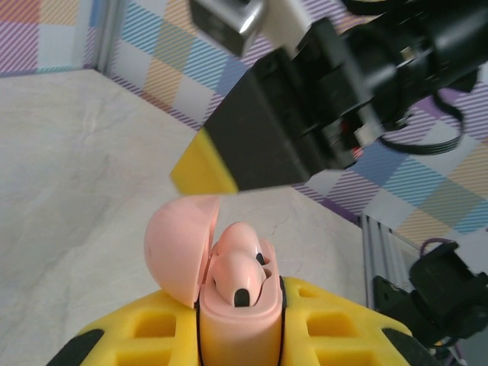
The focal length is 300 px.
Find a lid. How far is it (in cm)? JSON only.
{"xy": [180, 229], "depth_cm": 7.1}
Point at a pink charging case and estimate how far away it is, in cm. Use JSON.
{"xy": [238, 335], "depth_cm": 6.3}
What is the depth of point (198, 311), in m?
0.069
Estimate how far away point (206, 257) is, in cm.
7.1
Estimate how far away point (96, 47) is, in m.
0.714
